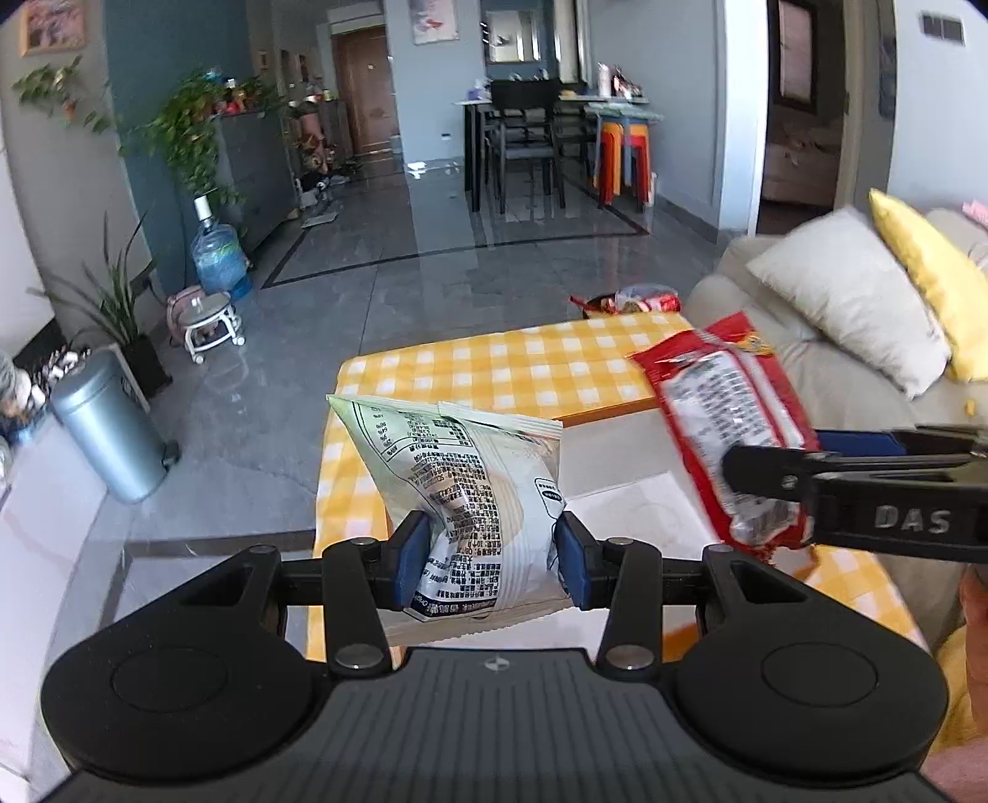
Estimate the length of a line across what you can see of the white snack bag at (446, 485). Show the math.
Actual span ≈ 6.7 cm
Opposite edges: (446, 402), (448, 617)
Span in the image = √((448 - 446)² + (617 - 402)²) = 215 px
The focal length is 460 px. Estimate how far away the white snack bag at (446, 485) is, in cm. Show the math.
Depth = focal length × actual span / span in the image = 460 × 6.7 / 215 = 14.3 cm
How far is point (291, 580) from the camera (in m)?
0.090
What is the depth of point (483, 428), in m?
0.148
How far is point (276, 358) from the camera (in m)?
1.536
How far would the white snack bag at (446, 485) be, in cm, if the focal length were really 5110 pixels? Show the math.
Depth = focal length × actual span / span in the image = 5110 × 6.7 / 215 = 159.2 cm
